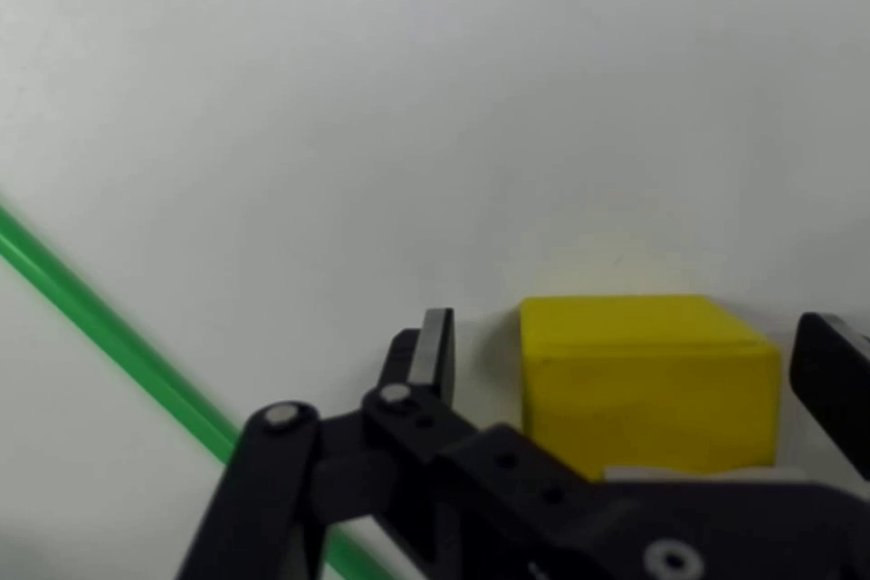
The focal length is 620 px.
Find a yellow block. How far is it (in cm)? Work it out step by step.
Location: (647, 404)
Edges: (522, 388), (781, 384)
Size in the image = √((781 - 522)² + (388 - 384)²) = 259 px
True size ≈ 5.4 cm
Distance = focal length × true size / size in the image = 620 × 5.4 / 259 = 12.9 cm
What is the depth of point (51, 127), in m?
0.163
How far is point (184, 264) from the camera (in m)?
0.168
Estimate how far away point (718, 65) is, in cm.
15.8
